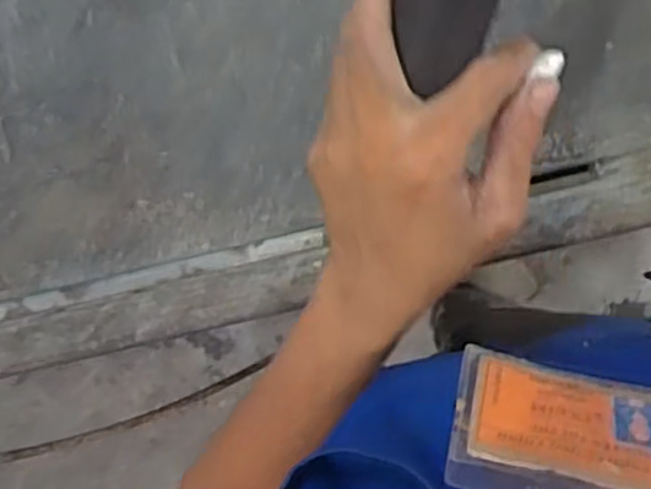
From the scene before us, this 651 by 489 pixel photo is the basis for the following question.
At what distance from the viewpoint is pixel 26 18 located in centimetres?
74.0

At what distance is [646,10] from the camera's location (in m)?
0.65

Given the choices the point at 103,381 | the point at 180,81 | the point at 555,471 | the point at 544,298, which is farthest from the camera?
the point at 103,381

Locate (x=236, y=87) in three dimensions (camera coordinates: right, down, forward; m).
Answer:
(-0.076, -0.135, 0.716)

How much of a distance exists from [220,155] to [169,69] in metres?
0.09

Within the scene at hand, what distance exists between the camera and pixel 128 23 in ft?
2.37

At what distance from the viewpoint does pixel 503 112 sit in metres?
0.32

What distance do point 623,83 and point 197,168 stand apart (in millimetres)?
363

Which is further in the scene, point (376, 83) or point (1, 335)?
point (1, 335)

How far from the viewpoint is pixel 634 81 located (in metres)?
0.65

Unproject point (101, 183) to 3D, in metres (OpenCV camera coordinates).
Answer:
(-0.199, -0.054, 0.744)

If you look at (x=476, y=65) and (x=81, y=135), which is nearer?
(x=476, y=65)

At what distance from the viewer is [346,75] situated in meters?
0.32

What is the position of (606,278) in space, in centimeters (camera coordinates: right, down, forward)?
(48.1, 5.9, 136.1)

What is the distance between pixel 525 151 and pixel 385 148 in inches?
2.29

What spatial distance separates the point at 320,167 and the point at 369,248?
3.9cm

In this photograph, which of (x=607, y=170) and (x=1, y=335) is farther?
(x=1, y=335)

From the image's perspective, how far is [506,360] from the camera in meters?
0.33

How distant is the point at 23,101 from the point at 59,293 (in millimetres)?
175

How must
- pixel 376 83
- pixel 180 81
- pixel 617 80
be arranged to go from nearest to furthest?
pixel 376 83, pixel 617 80, pixel 180 81

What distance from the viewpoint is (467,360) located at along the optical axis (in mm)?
331

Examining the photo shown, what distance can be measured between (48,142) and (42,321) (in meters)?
0.16

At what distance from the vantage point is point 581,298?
1372mm
